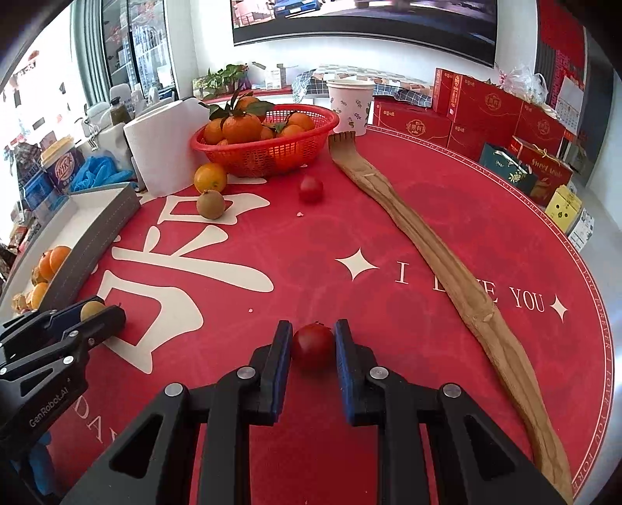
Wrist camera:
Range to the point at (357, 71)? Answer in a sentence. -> The camera sees the point at (357, 71) at a depth of 1.150 meters.
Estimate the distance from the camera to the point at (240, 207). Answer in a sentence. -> In this image, the depth of the point at (240, 207) is roughly 0.206 meters.
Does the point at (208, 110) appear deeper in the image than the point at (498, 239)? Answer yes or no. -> yes
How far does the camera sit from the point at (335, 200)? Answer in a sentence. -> The z-distance from the camera to the point at (335, 200) is 0.208 meters.
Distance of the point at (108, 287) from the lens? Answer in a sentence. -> The z-distance from the camera to the point at (108, 287) is 0.153 meters.
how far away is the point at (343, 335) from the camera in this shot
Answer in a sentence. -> From the look of it, the point at (343, 335) is 0.102 meters from the camera.
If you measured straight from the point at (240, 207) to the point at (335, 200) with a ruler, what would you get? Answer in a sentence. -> In the real scene, the point at (240, 207) and the point at (335, 200) are separated by 0.085 meters, point to point.
